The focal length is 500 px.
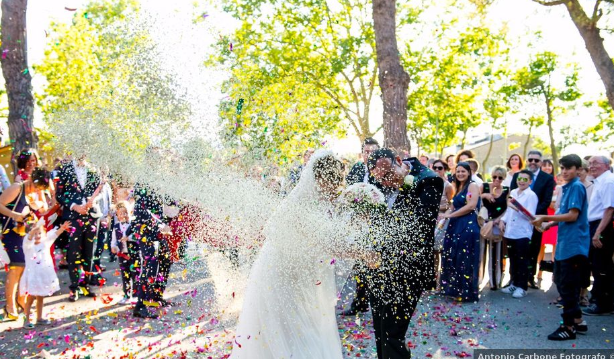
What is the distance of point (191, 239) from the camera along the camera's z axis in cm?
563

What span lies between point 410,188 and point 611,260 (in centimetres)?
427

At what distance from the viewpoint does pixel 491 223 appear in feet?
27.9

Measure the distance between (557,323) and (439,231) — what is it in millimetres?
2396

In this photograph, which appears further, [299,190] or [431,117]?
[431,117]

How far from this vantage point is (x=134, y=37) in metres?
4.26

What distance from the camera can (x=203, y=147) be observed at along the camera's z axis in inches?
165

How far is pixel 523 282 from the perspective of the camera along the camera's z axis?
810cm

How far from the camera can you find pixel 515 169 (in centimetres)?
955

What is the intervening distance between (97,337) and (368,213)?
153 inches

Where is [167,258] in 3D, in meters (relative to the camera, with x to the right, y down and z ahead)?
(-1.93, 1.09, 6.92)

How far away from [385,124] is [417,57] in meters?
16.0

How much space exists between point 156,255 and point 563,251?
507 centimetres

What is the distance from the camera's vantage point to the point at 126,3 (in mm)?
5258

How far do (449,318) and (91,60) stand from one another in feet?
41.8

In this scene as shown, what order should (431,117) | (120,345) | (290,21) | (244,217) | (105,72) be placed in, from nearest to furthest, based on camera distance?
(244,217) < (105,72) < (120,345) < (290,21) < (431,117)

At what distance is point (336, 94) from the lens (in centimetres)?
1897

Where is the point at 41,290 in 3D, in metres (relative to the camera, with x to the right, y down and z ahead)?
(-3.24, 1.35, 6.08)

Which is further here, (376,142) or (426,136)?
(426,136)

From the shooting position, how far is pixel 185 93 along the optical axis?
424cm

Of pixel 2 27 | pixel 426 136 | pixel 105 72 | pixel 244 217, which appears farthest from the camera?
pixel 426 136

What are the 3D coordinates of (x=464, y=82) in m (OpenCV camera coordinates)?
(8.82, -5.45, 28.08)

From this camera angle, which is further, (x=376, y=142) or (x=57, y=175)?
(x=57, y=175)
